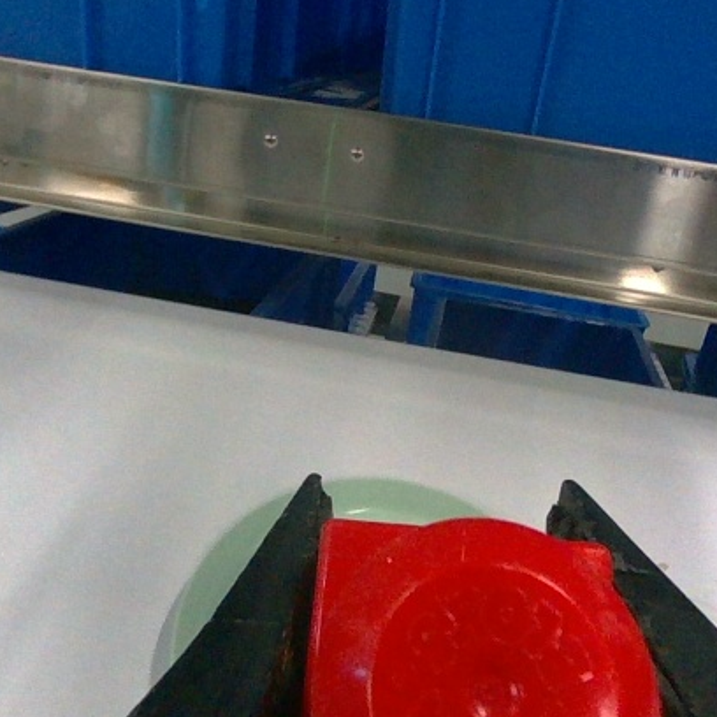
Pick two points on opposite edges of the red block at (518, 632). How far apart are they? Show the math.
True size ~ 3.2 cm
Edges: (310, 632), (640, 632)
Size in pixels = 640 - 310 = 330 px
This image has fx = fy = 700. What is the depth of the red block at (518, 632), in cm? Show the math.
Distance = focal length * true size / size in pixels = 700 * 3.2 / 330 = 6.8 cm
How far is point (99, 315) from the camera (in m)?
0.532
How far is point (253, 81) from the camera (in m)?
0.470
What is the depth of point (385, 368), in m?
0.515
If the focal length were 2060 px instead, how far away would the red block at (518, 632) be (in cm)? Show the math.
Distance = focal length * true size / size in pixels = 2060 * 3.2 / 330 = 20.0 cm
